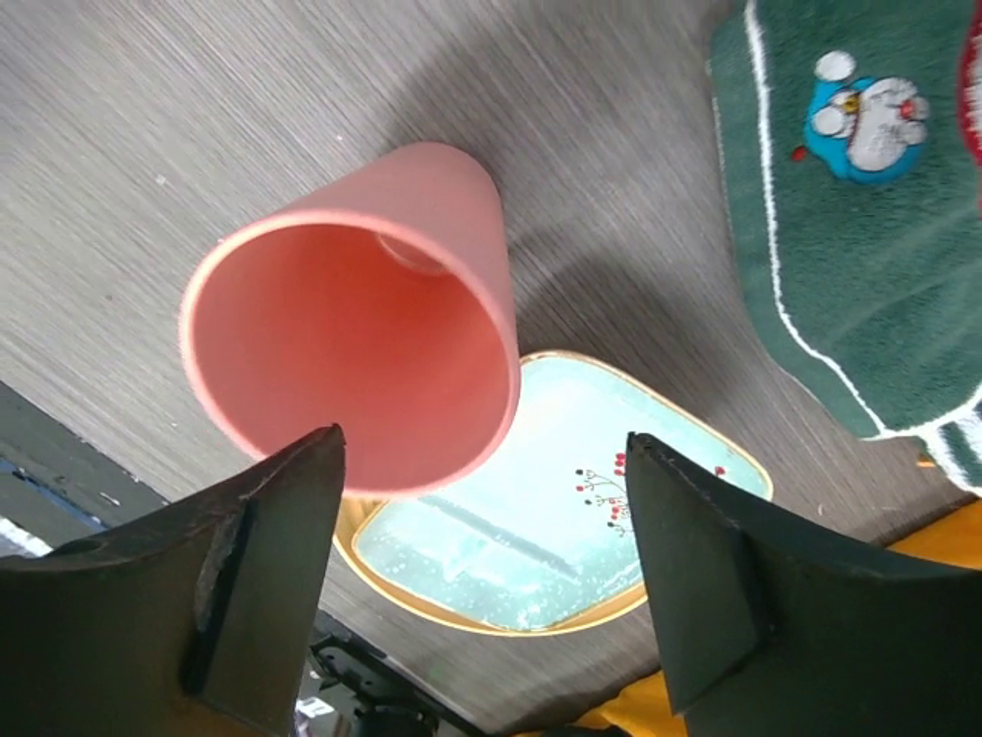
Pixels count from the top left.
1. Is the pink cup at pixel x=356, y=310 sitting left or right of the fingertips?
Easy: left.
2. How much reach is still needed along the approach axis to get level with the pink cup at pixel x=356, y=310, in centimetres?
Roughly 8.3 cm.
